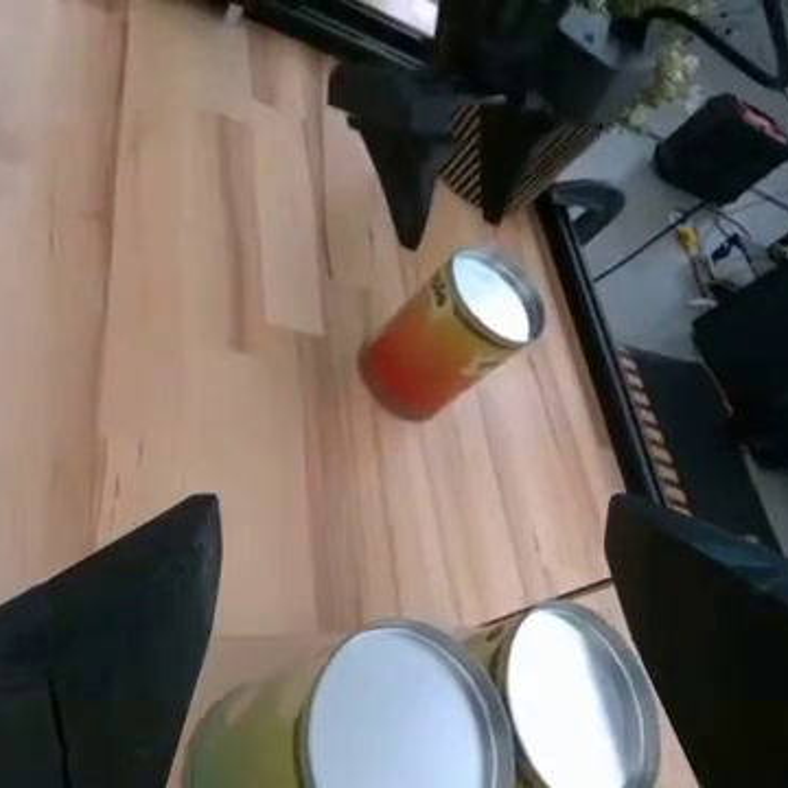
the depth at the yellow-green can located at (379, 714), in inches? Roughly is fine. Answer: 8 inches.
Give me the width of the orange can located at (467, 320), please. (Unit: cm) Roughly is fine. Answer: 6 centimetres.
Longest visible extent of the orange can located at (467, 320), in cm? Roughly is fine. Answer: 11 centimetres.
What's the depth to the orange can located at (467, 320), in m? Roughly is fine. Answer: 0.38 metres.
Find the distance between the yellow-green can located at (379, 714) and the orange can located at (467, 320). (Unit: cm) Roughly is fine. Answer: 23 centimetres.
